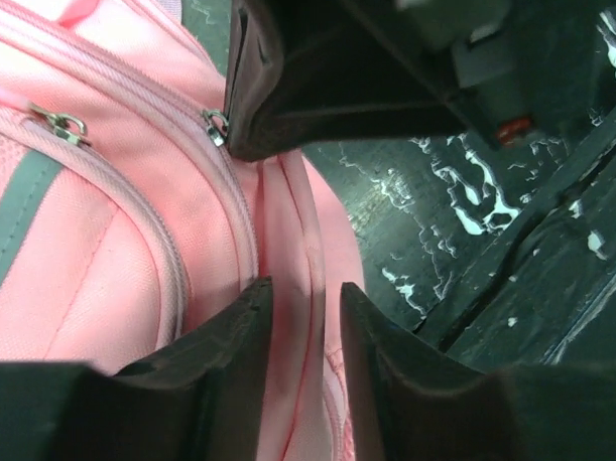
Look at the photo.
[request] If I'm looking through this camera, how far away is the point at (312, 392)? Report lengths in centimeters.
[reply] Around 15.7 centimeters
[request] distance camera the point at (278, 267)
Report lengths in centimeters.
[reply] Around 15.7 centimeters
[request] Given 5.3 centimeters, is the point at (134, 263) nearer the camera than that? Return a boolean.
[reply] False
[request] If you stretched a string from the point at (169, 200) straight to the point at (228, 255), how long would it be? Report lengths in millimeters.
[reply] Around 26 millimeters
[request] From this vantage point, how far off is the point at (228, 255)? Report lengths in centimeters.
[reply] Around 14.4 centimeters
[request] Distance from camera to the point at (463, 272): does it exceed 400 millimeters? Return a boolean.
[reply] False
